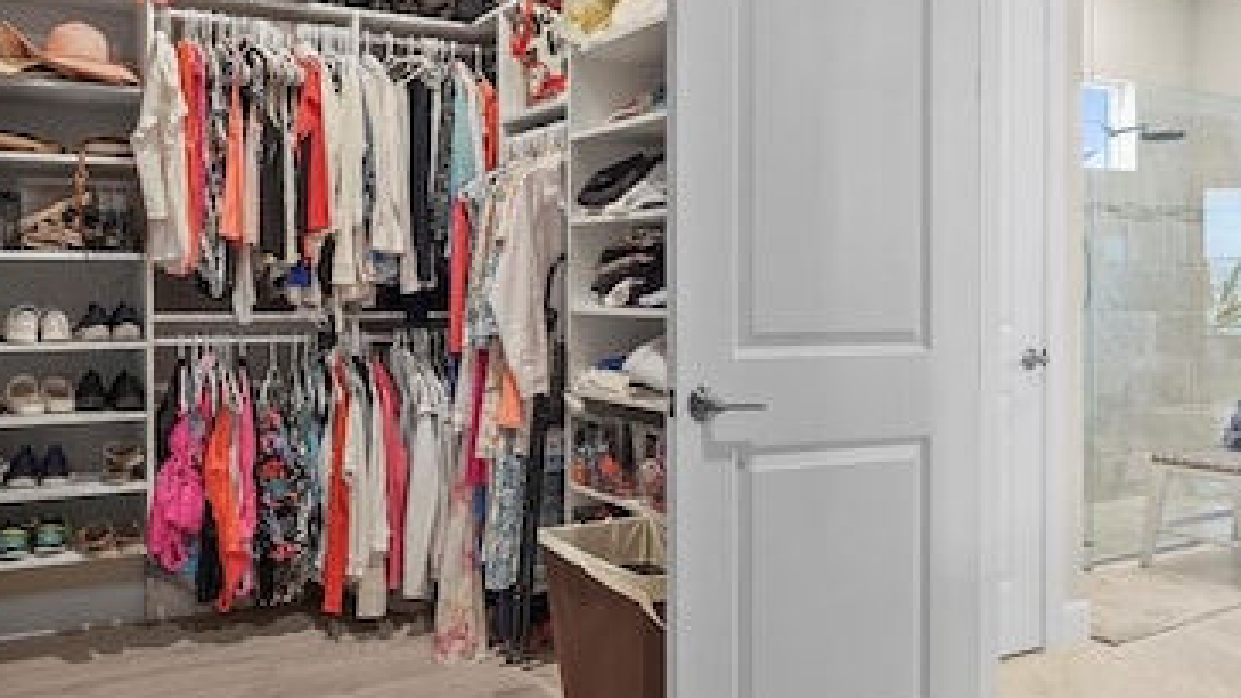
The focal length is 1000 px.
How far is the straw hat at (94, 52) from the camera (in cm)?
305.1
